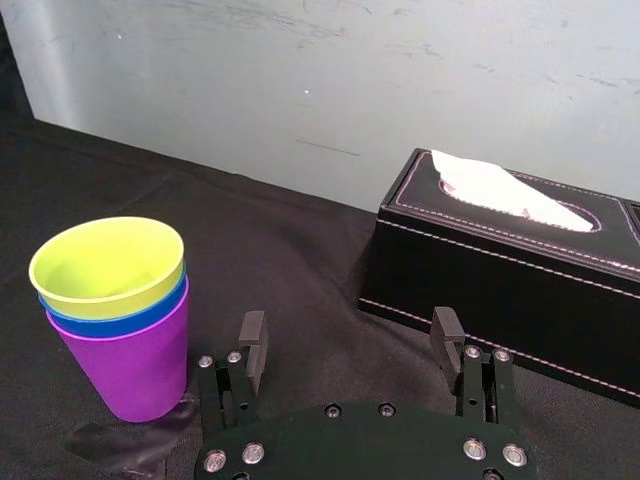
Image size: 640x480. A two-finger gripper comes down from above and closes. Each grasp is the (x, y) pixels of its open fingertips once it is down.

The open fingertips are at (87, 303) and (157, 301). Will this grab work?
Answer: No

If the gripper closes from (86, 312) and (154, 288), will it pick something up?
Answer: No

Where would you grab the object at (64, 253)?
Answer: [[20, 330], [208, 279]]

